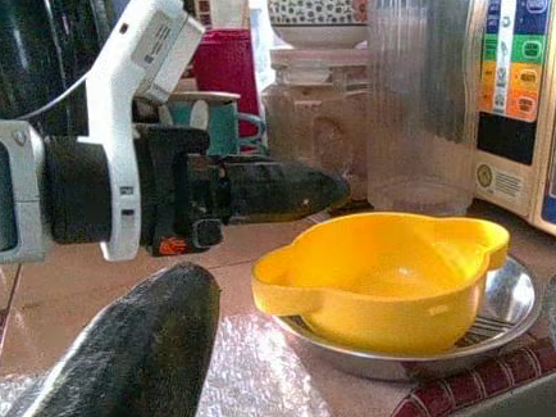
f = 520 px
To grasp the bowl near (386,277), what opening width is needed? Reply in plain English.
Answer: Around 118 millimetres across.
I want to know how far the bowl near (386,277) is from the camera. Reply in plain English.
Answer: Roughly 325 millimetres.
